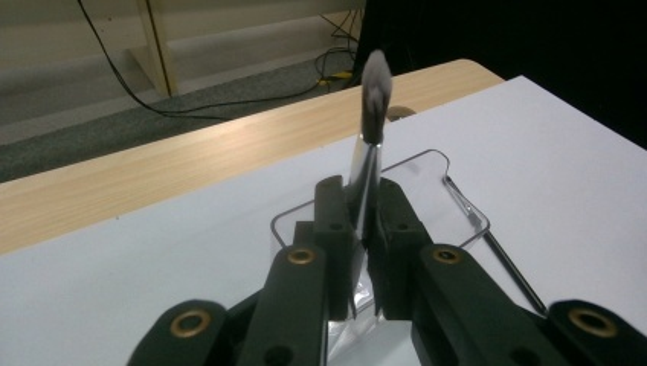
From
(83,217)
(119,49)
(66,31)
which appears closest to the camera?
(83,217)

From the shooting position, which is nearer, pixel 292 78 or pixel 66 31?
pixel 66 31

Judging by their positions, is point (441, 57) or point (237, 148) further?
point (441, 57)

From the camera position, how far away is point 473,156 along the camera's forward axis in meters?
0.385

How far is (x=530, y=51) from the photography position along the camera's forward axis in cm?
99.5

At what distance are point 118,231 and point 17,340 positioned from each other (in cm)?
8.5

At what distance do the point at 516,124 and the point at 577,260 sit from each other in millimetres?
204

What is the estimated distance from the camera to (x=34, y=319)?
20.9 centimetres

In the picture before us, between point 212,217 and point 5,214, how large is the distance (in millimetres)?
175

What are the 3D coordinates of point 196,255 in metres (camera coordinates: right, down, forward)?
(-0.098, 0.056, 0.254)

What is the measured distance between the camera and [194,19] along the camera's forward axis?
1253 mm

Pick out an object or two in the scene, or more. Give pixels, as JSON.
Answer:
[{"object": "clear plastic box", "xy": [426, 173]}]

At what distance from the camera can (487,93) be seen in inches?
19.08

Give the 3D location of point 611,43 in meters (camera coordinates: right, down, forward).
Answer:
(0.717, -0.349, 0.822)

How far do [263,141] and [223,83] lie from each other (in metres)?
1.322

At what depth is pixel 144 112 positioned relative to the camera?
135.7cm

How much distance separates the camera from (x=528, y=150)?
408 mm

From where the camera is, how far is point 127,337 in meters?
0.210
